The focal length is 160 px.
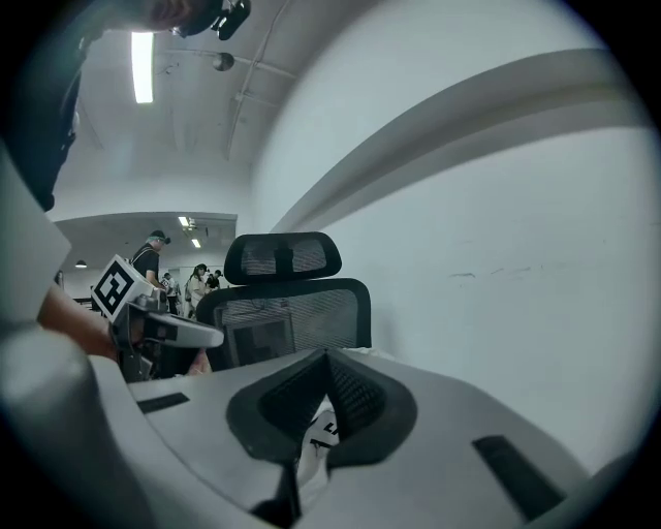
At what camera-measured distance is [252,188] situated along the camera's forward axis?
1.967 metres

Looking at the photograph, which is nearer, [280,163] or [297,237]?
[297,237]

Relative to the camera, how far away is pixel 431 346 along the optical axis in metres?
0.458

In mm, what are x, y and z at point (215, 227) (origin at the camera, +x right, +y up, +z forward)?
(-2793, 900, 3206)

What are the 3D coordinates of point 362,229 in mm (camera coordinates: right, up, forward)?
(142, 164, 708)

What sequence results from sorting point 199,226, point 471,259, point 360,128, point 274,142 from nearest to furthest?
point 471,259, point 360,128, point 274,142, point 199,226

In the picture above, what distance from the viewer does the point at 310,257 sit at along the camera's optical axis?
515mm

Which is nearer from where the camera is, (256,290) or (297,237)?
(256,290)

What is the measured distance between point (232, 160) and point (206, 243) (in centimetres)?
266.1

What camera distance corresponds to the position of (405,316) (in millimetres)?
547

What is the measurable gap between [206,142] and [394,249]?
3.011 m

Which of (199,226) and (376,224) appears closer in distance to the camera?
(376,224)

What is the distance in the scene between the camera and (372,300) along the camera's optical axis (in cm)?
67.4

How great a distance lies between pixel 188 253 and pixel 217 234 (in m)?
0.970

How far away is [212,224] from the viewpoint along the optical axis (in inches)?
116.13

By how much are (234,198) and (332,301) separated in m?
2.393

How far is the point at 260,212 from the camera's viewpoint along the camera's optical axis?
1571mm

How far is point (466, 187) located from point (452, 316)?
40.4 centimetres

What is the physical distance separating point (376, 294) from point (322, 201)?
61.8 centimetres

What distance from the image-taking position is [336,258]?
50.4 cm

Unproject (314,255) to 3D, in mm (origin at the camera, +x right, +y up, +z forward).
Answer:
(-56, 31, 515)

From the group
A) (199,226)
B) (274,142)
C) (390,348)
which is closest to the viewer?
(390,348)

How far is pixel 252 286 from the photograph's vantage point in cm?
43.9
